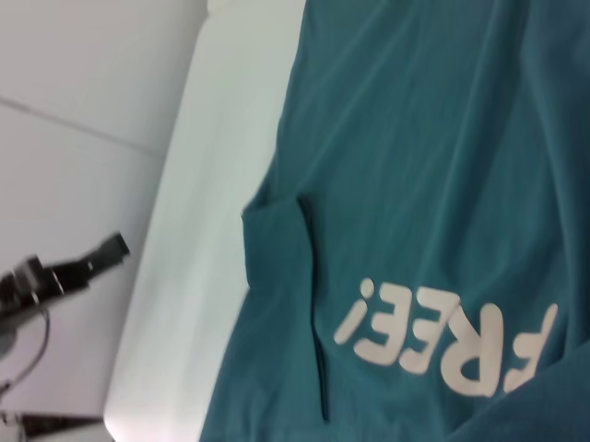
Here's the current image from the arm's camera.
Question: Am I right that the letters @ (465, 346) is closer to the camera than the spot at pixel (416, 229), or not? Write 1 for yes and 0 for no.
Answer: 1

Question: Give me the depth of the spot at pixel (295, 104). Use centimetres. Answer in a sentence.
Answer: The spot at pixel (295, 104) appears at a camera distance of 54.2 centimetres.

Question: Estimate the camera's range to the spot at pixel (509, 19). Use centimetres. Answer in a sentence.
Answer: In this image, the depth of the spot at pixel (509, 19) is roughly 34.2 centimetres.

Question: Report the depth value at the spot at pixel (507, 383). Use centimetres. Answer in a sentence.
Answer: From where the picture was taken, the spot at pixel (507, 383) is about 29.7 centimetres away.

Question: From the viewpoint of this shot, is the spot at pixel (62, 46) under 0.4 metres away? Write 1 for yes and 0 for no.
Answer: 0

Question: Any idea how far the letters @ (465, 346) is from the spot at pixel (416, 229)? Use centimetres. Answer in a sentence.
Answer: The direct distance between the letters @ (465, 346) and the spot at pixel (416, 229) works out to 9.1 centimetres.

